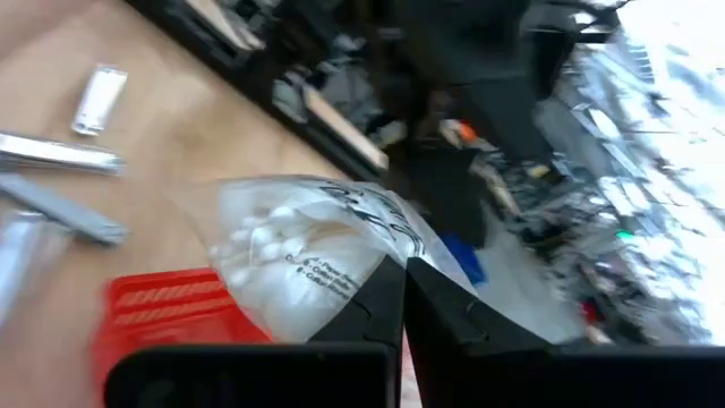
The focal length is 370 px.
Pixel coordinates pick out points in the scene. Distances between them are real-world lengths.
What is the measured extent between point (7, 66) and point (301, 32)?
0.285 meters

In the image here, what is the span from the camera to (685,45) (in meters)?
3.858

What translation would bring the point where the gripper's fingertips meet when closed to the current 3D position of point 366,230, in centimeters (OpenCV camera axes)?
(-1.0, -1.0, 0.6)

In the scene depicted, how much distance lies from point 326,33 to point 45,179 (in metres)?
0.328

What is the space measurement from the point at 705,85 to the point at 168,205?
5315 millimetres

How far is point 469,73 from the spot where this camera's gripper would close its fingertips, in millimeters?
81

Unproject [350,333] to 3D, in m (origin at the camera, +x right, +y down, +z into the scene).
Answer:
(-0.002, 0.021, 0.061)

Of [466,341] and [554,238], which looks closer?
[466,341]

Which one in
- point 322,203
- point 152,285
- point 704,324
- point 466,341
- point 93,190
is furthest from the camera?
point 704,324

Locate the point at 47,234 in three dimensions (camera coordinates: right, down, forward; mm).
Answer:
(-186, 17, 212)

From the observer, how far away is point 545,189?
489.8 cm

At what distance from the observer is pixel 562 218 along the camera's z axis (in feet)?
15.988

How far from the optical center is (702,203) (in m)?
4.069

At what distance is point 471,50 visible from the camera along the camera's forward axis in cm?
14.2

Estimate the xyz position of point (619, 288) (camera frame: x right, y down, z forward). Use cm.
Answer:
(322.1, 105.7, 459.5)

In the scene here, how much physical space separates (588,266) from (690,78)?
2422 mm

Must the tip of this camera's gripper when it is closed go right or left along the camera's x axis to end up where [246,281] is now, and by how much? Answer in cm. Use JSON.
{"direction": "left", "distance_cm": 4.6}

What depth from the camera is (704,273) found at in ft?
13.593

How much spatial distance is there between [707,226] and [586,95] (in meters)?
1.991

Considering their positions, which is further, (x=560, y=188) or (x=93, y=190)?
(x=560, y=188)

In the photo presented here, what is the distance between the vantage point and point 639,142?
4.314m

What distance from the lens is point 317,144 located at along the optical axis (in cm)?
54.7

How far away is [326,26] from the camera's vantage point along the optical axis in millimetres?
441

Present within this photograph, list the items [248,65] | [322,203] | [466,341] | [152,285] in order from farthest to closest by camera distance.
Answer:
[248,65] → [152,285] → [322,203] → [466,341]

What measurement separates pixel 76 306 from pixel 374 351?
0.245 meters

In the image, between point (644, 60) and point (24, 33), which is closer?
point (24, 33)

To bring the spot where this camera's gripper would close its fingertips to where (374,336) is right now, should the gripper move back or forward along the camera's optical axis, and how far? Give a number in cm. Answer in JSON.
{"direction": "back", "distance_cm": 4.9}
